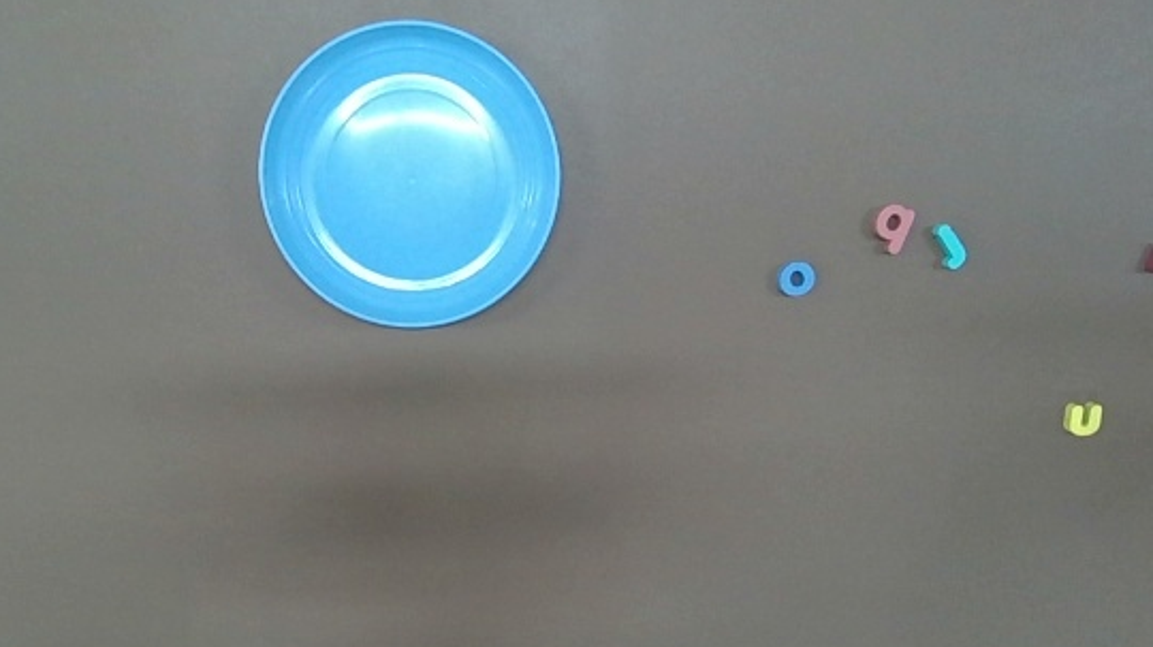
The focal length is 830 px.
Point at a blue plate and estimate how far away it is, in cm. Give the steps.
Position in the image: (411, 154)
Edges: (408, 22), (408, 325)
Size in the image = 325 − 22 = 303 px
Real size ≈ 19.6 cm
Distance from the camera = focal length × real size / size in the image = 830 × 19.6 / 303 = 53.7 cm
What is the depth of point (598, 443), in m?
0.61
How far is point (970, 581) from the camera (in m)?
0.65
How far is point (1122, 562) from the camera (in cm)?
65.0
